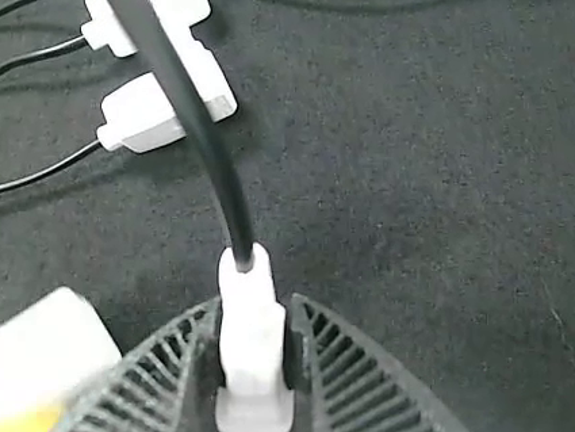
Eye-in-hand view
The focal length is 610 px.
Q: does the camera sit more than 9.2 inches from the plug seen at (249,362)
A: no
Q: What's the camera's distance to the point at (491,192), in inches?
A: approx. 9.0 inches
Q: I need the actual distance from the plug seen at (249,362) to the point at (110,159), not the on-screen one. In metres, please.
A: approx. 0.167 metres
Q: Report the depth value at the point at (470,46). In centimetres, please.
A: approx. 25.6 centimetres
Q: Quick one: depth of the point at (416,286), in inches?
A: approx. 8.6 inches
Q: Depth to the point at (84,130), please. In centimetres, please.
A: approx. 27.4 centimetres
